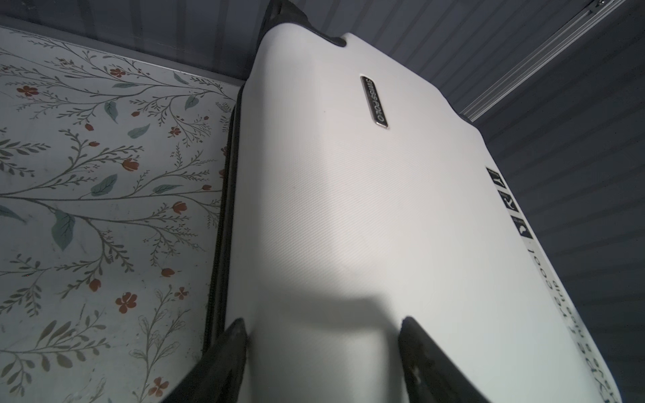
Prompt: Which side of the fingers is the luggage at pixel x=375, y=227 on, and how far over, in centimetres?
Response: In the left-right direction, the luggage at pixel x=375, y=227 is displaced from the claw by 2.9 cm right.

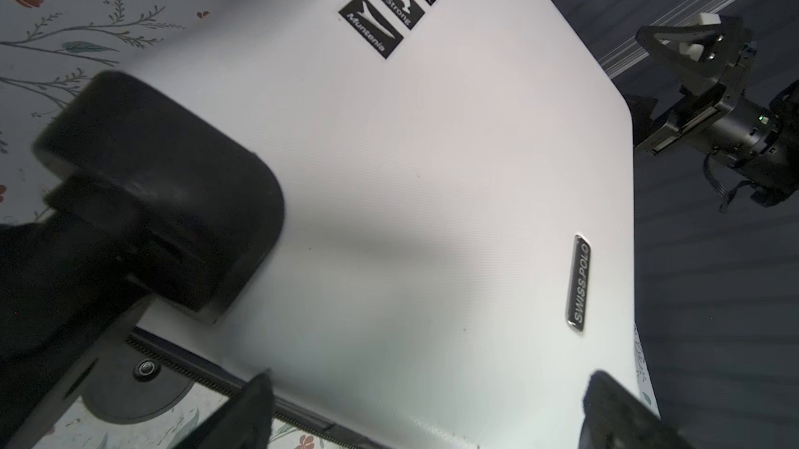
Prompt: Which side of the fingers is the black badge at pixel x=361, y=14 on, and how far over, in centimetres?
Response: In the left-right direction, the black badge at pixel x=361, y=14 is displaced from the claw by 3.0 cm left.

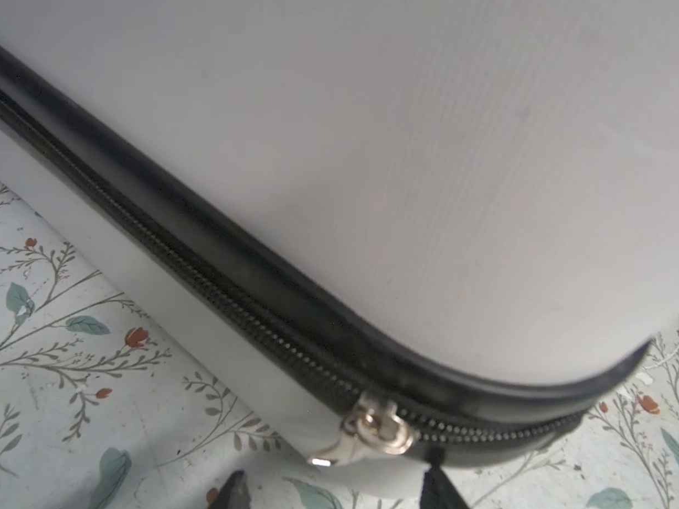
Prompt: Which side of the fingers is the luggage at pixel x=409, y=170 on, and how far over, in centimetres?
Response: In the left-right direction, the luggage at pixel x=409, y=170 is displaced from the claw by 1.1 cm right.

